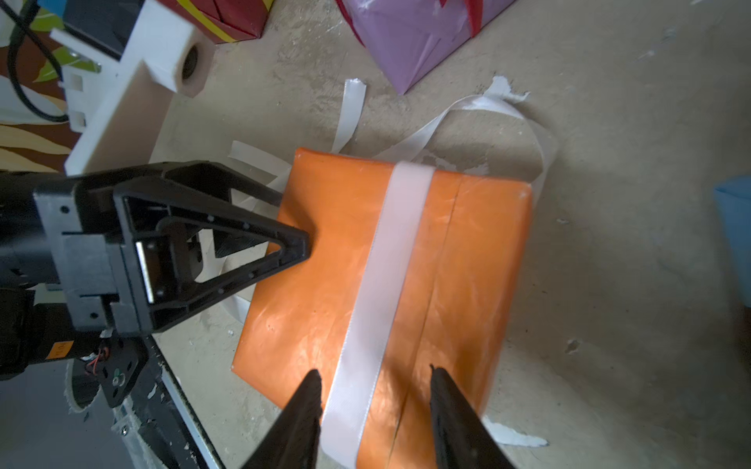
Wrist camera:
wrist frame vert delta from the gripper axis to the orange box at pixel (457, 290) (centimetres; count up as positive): 1.7
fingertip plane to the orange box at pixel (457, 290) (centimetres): 2.9
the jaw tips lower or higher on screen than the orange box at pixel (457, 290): lower
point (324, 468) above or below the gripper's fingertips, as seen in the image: below
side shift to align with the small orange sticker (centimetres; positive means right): -35.8
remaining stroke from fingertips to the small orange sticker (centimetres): 14.8
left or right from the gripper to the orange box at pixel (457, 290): right
